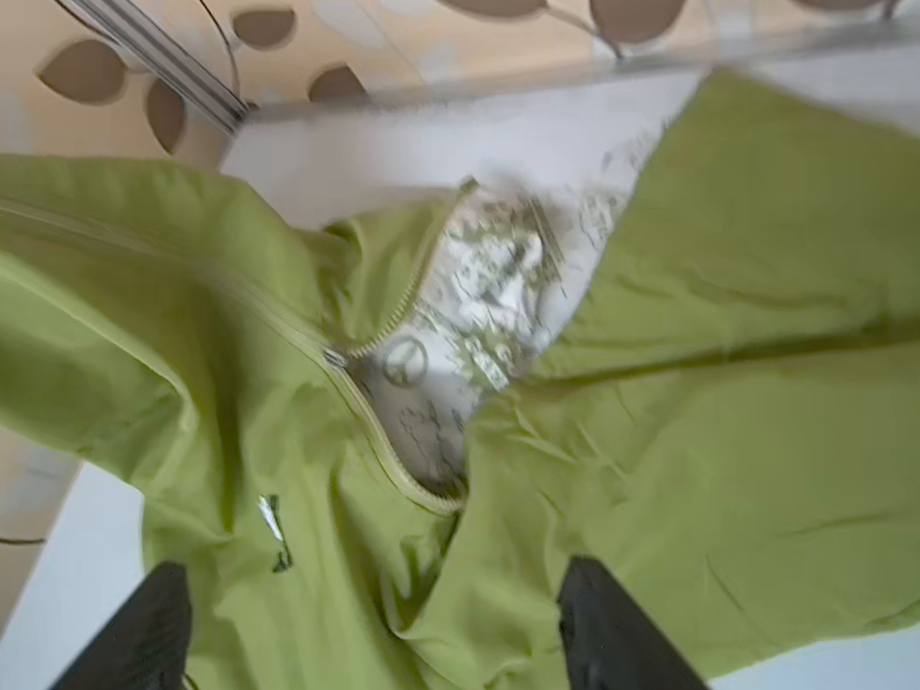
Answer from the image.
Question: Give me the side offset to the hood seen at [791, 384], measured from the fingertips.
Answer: right by 182 millimeters

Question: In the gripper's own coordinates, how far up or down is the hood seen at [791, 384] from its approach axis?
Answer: down by 74 millimeters

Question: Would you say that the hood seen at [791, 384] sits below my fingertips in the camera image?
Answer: no

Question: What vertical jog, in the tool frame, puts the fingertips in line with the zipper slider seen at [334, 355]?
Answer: down by 127 millimeters

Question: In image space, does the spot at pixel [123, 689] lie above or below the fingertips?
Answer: below

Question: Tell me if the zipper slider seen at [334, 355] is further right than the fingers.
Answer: no

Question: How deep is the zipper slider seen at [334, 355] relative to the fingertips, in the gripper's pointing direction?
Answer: 239 millimeters

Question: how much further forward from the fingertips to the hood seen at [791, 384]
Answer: 142 millimeters

